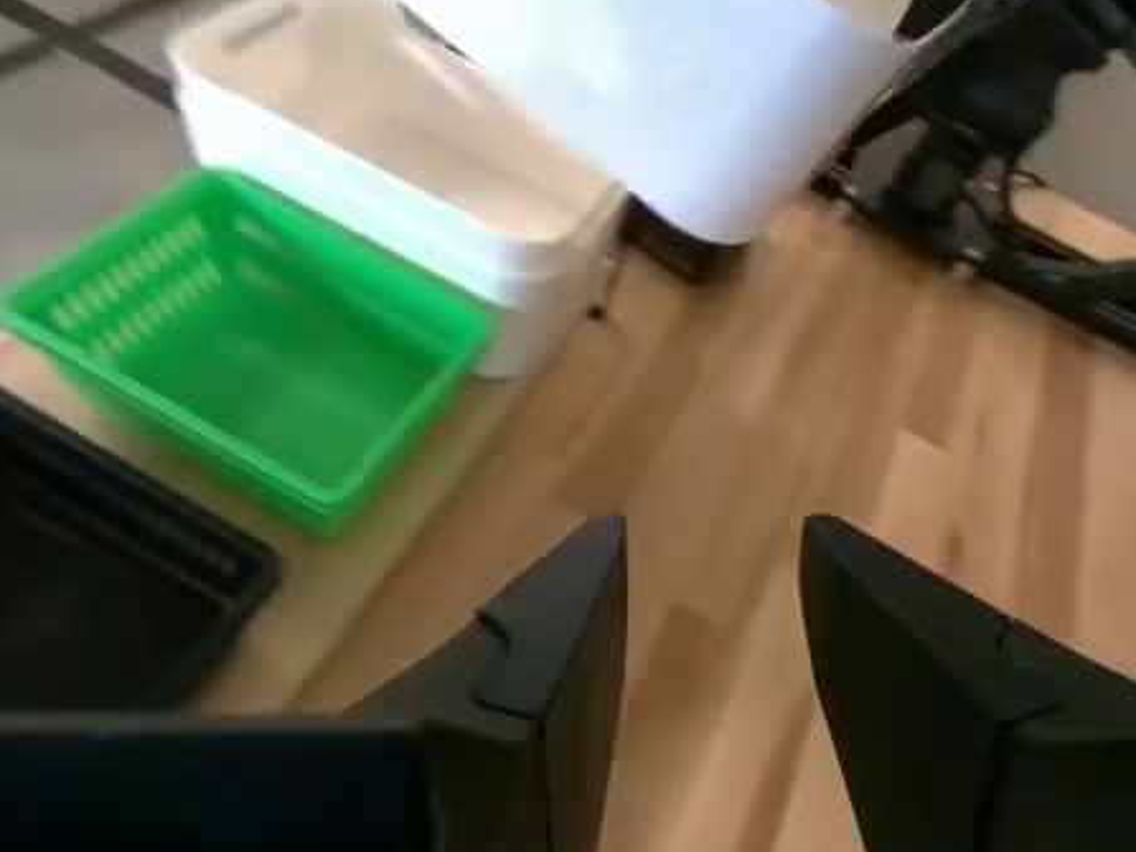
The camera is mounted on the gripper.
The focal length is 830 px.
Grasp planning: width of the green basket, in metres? 0.157 metres
